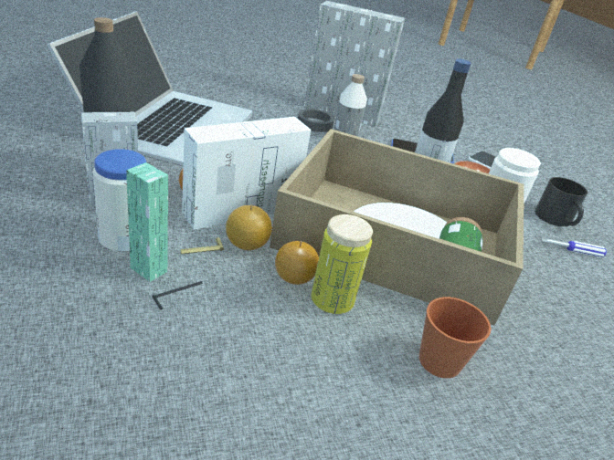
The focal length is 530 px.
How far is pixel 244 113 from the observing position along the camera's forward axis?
4.562 feet

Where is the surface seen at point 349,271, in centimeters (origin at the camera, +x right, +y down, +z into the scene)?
(6.2, 6.1, 78.1)

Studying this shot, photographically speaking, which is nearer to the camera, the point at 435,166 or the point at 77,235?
the point at 77,235

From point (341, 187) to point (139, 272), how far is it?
50.1 cm

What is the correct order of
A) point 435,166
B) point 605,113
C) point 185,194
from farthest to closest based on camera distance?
point 605,113 → point 435,166 → point 185,194

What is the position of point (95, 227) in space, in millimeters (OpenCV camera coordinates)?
(-371, -4, 918)

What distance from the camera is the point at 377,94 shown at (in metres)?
1.430

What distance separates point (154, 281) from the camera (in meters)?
0.831

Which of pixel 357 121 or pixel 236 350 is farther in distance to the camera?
pixel 357 121

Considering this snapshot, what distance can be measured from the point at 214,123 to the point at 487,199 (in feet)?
2.194

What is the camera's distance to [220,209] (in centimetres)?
96.4

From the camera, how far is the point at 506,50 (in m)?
2.443

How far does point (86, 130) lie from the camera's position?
884 millimetres

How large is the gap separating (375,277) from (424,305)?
9.2 cm

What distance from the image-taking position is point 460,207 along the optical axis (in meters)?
1.106

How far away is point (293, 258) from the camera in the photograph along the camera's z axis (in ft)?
2.752

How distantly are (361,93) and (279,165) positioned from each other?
0.418 metres
